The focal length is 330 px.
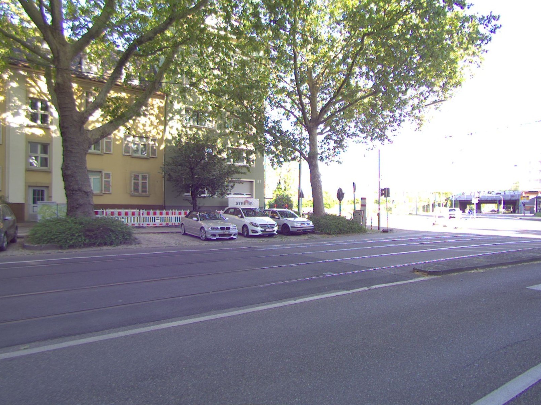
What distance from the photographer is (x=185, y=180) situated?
82.1ft

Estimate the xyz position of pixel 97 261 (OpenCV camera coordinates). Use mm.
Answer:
(-4296, 1398, 8062)

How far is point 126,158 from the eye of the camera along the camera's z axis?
84.2 feet

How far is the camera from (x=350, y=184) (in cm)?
2179

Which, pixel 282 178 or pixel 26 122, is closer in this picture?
pixel 26 122

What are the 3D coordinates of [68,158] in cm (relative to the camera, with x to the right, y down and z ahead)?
(-824, -175, 1325)

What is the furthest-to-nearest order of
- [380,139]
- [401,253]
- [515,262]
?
1. [380,139]
2. [401,253]
3. [515,262]

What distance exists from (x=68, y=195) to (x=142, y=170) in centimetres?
1337

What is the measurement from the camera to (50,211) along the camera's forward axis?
14.9 meters

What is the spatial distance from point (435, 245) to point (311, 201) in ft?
34.5

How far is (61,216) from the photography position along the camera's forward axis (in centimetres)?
1301

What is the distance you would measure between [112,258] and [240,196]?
2179 centimetres

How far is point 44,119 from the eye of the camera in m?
25.2

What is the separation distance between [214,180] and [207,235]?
32.7 feet

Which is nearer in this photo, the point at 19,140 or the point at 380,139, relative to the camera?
the point at 19,140

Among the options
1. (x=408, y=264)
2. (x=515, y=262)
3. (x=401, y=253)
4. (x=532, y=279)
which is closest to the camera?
(x=532, y=279)

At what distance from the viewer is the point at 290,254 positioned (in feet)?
31.8

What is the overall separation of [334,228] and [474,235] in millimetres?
7028

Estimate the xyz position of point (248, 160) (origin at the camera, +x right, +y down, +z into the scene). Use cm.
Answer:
(-176, -317, 2585)

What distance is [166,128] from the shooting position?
2704 centimetres

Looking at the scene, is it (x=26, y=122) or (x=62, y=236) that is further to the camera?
(x=26, y=122)

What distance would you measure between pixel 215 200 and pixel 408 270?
2356cm

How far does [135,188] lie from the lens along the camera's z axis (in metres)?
26.0
